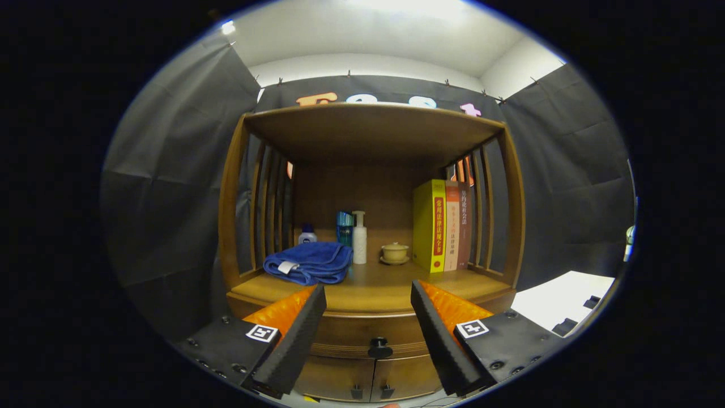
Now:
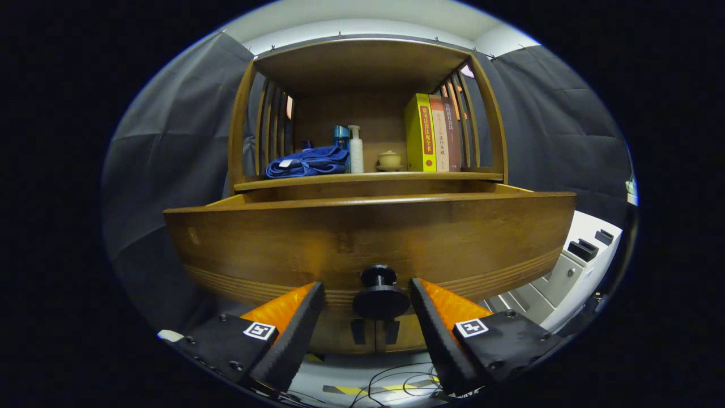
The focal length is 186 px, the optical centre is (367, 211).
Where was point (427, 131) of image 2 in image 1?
[439, 229]
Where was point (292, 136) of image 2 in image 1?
[291, 211]
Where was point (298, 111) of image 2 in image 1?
[298, 181]
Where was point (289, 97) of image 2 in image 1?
[288, 163]
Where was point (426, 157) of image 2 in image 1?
[434, 258]
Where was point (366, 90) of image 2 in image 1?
[373, 164]
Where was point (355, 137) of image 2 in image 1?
[360, 225]
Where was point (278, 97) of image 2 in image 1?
[276, 167]
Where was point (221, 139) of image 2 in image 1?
[216, 190]
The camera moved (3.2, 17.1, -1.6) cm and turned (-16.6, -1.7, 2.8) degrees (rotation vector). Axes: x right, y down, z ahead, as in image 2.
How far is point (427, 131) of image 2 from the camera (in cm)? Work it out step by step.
Same point in image 1: (439, 229)
Lens distortion: too large to triangulate
Depth by eye ≈ 46.6 cm
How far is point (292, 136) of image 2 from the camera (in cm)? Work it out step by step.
Same point in image 1: (291, 211)
Lens distortion: too large to triangulate
Depth by eye ≈ 61.3 cm
